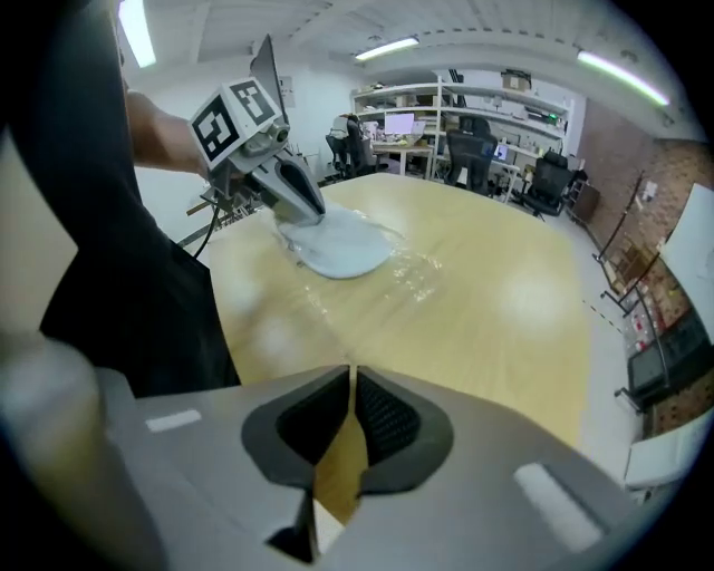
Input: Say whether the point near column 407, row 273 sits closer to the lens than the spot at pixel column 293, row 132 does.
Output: yes
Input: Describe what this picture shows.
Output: A fisheye view from a gripper shows a person in dark clothing using another gripper with black-and-white markers to handle a pale item in clear plastic on a table, with shelves and office chairs behind.
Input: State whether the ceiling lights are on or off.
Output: Switched on
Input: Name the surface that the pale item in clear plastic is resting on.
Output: It is on a light wood-coloured table.
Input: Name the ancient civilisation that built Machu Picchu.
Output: The Inca
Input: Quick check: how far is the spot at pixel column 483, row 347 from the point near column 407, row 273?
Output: 0.10 m
